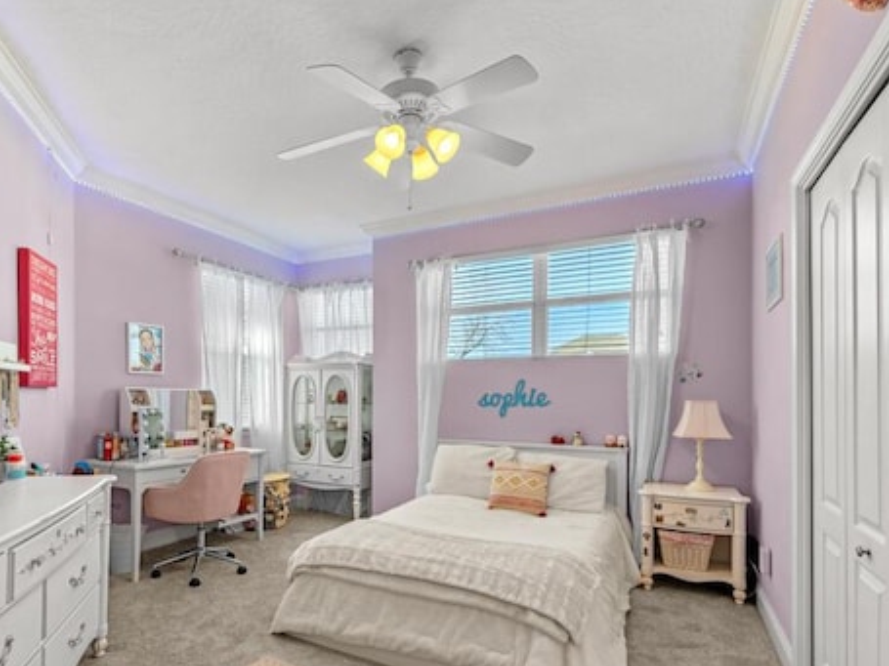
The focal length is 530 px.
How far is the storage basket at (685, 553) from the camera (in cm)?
336.1
